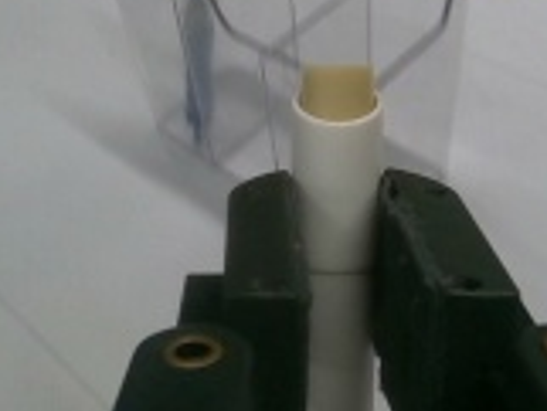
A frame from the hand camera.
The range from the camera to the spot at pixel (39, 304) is 290 mm.
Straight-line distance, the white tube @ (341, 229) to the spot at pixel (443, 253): 17 mm.
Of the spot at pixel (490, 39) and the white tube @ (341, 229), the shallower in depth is the white tube @ (341, 229).
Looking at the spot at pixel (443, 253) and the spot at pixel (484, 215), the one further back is the spot at pixel (484, 215).
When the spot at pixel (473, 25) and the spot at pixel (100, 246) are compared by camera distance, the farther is the spot at pixel (473, 25).
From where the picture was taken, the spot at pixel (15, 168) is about 340 mm away.
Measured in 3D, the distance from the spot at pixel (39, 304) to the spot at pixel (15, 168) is 80 mm.
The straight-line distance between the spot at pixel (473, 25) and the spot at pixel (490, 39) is 13 mm.
